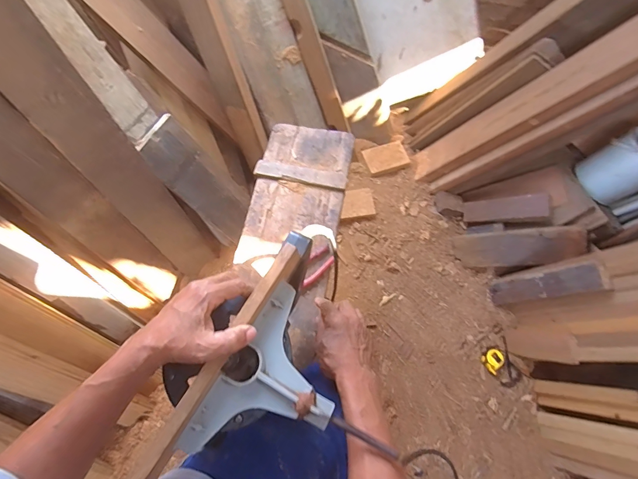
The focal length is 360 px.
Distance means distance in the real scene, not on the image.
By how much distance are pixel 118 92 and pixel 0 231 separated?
0.363 meters

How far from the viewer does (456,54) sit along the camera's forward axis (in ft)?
4.124

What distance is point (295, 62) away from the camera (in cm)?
110.1

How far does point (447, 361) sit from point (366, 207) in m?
0.592

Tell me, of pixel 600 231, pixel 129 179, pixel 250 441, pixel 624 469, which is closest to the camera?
pixel 250 441

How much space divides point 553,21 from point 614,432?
3.679 feet

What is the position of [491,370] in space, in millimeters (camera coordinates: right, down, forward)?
(572, 433, 1180)

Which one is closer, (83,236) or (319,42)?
(83,236)

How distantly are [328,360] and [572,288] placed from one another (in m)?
0.874

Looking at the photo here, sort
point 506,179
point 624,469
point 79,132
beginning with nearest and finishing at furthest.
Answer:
point 79,132 → point 624,469 → point 506,179

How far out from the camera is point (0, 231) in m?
0.626

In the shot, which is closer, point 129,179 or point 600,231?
point 129,179

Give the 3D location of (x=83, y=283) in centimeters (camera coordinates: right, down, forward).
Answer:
(-52.5, 9.7, 79.4)

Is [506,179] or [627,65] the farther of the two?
[506,179]

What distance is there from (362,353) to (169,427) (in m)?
0.271

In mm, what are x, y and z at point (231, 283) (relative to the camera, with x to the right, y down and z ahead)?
(-105, 53, 427)

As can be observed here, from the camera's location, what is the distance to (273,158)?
30.44 inches

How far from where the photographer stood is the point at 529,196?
3.891 ft

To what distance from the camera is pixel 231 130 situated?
112.0 centimetres

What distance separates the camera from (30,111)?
60.8 cm

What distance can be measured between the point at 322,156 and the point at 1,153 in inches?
23.16

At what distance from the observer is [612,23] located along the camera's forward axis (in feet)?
2.972

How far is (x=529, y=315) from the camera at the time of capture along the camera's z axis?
117.4 centimetres
